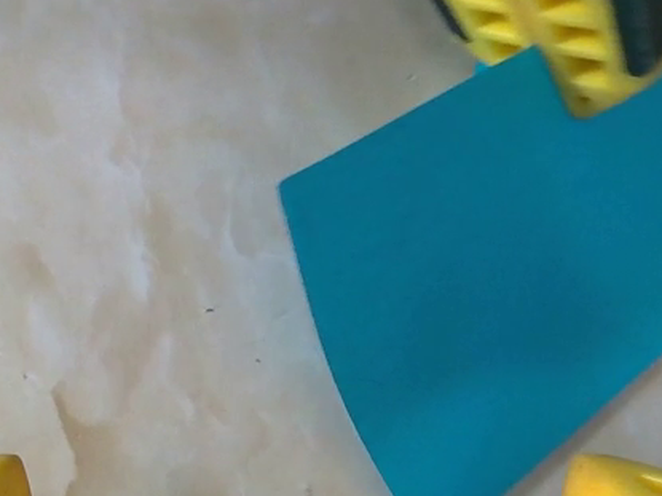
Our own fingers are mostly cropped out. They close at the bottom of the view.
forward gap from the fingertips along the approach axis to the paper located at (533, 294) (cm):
7
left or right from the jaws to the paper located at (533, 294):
right
